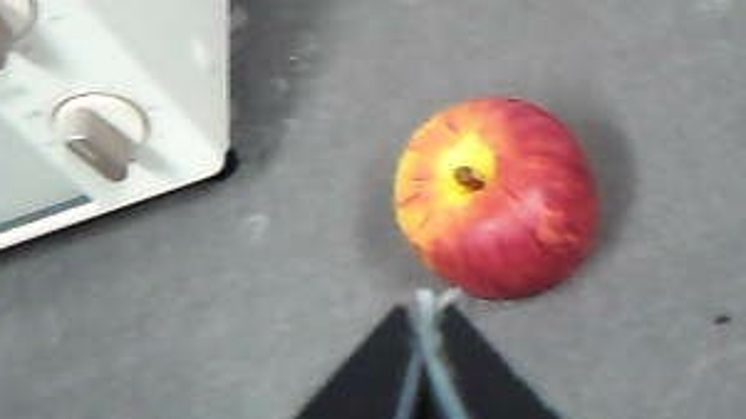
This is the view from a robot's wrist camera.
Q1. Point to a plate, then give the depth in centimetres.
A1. This photo doesn't show any plate.

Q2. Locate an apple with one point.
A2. (x=494, y=197)

